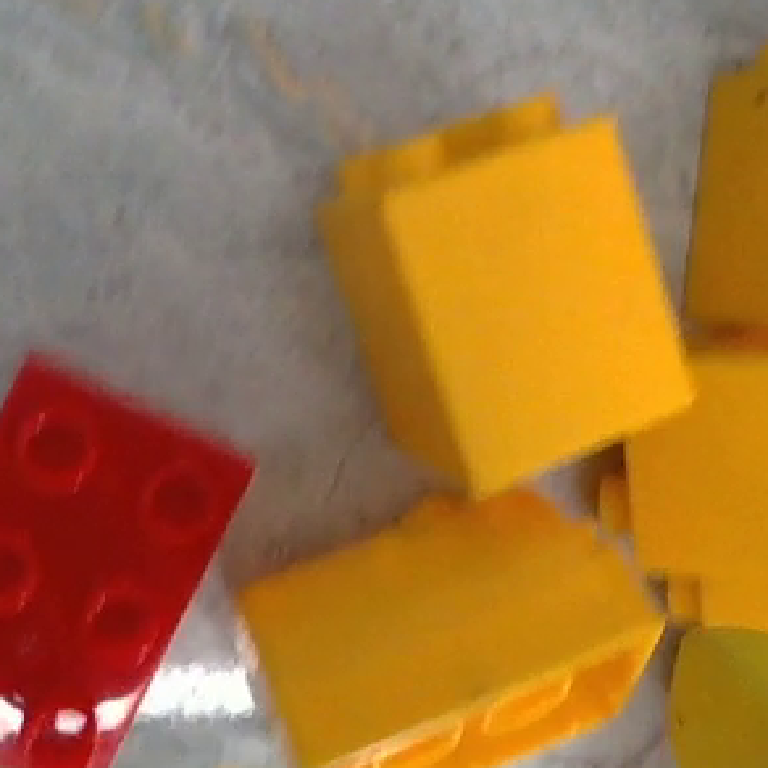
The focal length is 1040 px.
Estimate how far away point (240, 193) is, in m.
0.147
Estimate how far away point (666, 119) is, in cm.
16.1
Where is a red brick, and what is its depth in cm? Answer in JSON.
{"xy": [69, 574], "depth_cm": 12.4}
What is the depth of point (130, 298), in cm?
14.5
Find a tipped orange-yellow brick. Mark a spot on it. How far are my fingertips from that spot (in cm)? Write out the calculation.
Where the fingertips would meet: pixel (292, 686), depth: about 9.3 cm
Tipped orange-yellow brick: pixel (451, 653), depth: about 12.3 cm
Ahead = object depth - fingertip depth = 12.3 - 9.3 = 3.0 cm
Right of the fingertips: about 1.9 cm
Down from the fingertips: about 0.7 cm
Distance = sqrt(ahead^2 + right^2 + down^2) = sqrt(3.0^2 + 1.9^2 + 0.7^2) = 3.6 cm
